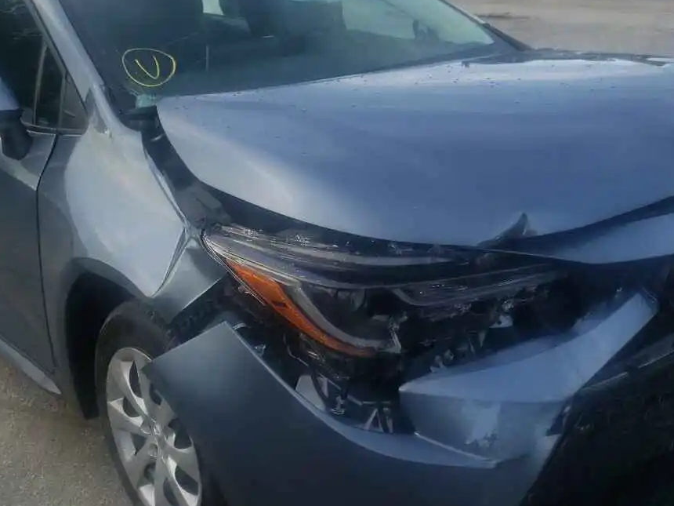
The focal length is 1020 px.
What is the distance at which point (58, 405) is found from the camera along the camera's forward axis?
3743mm

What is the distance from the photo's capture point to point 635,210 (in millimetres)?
2272

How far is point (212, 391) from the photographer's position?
229cm

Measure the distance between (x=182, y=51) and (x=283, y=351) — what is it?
1.34m

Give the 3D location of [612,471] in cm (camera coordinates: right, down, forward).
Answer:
(59, 47, 224)

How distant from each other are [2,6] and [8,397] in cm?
146

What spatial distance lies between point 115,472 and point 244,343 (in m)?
1.27

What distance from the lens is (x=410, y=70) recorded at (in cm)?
317

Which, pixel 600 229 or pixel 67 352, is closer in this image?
pixel 600 229

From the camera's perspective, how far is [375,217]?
7.06 ft

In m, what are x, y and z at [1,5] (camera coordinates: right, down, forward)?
(-1.13, -0.84, 3.37)

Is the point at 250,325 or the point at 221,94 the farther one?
the point at 221,94

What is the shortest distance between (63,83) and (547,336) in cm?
166

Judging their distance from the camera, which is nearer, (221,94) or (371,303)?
(371,303)

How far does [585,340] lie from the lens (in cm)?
216

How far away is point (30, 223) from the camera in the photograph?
119 inches

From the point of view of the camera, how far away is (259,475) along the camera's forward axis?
2254 millimetres

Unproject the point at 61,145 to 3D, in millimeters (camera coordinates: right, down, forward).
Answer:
(-805, -314, 2946)

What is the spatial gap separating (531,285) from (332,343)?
17.6 inches

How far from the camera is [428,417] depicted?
2082 millimetres

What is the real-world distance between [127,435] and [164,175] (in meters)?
0.79
